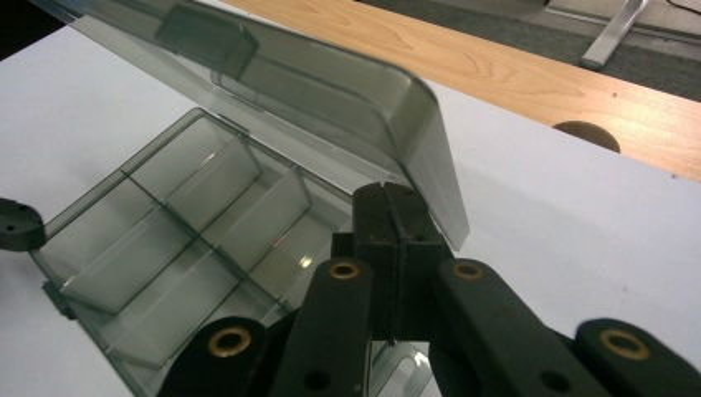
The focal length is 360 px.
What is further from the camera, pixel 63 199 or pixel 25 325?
pixel 63 199

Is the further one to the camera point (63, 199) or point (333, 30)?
point (333, 30)

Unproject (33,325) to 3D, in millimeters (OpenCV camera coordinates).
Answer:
(-190, 76, 215)

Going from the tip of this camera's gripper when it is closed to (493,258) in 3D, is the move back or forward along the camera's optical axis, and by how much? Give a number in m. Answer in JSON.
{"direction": "forward", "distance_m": 0.090}

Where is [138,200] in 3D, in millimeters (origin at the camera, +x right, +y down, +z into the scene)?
(-139, 1, 236)

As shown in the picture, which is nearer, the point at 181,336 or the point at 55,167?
the point at 181,336

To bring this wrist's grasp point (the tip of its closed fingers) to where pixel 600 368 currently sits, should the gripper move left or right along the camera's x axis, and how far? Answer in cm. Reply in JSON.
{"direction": "right", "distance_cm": 2.9}

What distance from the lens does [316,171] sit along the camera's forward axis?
207 mm

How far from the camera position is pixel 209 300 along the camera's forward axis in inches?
7.69

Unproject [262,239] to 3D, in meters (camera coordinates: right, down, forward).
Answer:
(-0.051, 0.023, 0.209)

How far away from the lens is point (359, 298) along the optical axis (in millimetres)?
65

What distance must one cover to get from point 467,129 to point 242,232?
170 mm

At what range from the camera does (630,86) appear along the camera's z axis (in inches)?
11.30

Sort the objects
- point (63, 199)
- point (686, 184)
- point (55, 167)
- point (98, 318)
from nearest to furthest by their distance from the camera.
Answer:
1. point (98, 318)
2. point (686, 184)
3. point (63, 199)
4. point (55, 167)

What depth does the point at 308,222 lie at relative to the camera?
229 mm

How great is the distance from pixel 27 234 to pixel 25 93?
261 millimetres

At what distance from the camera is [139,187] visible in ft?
0.70

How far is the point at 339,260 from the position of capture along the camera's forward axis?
0.08m

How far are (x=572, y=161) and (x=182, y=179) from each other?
0.867ft

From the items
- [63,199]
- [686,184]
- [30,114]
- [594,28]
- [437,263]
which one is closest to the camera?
[437,263]

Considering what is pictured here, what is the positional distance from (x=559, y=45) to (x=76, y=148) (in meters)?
1.52

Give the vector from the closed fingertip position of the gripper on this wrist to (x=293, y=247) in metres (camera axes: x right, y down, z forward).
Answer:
(-0.043, 0.021, 0.108)

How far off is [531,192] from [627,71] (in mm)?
1292

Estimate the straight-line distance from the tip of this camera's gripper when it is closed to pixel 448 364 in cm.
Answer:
4.9

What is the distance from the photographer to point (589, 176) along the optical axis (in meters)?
0.22

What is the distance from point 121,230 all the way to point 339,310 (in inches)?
8.99

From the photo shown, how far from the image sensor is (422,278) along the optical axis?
0.259 feet
